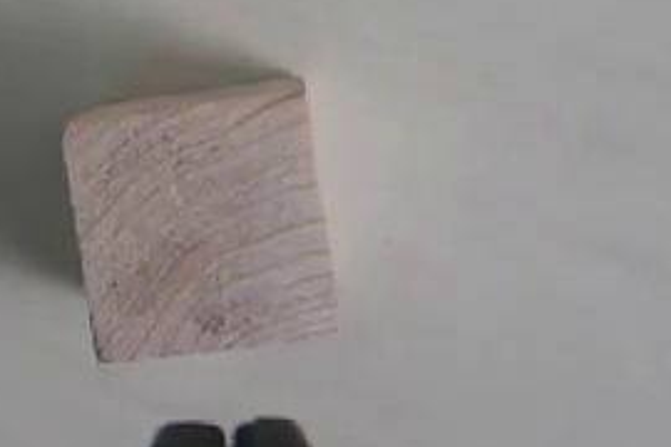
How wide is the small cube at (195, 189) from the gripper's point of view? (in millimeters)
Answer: 38
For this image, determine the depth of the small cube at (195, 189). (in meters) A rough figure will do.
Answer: 0.19
